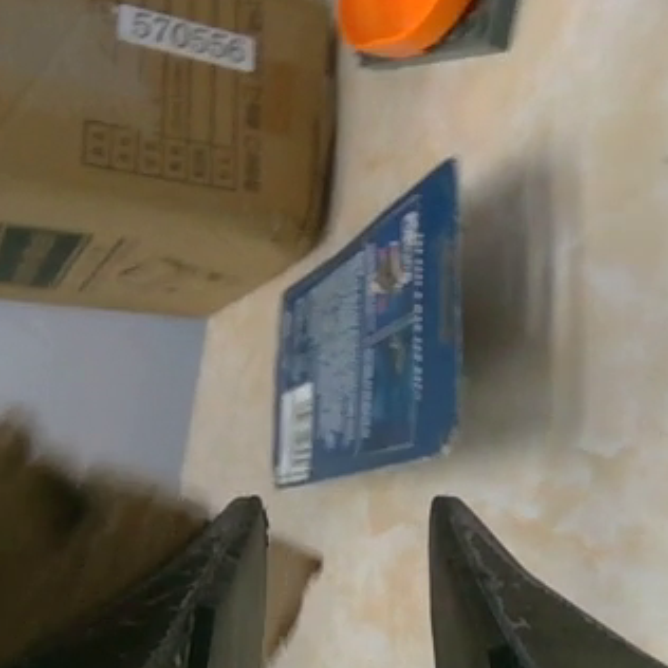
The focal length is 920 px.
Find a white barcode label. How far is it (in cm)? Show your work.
Pixel: (201, 43)
Endpoints: (118, 20), (255, 56)
Span in pixels = √((255 - 118)² + (56 - 20)²) = 142 px
True span ≈ 7.1 cm
Depth = focal length × true span / span in pixels = 920 × 7.1 / 142 = 46.0 cm
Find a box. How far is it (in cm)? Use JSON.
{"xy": [89, 108], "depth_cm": 43.4}
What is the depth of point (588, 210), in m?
0.302
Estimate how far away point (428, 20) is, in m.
0.366
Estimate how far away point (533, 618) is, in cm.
9.9
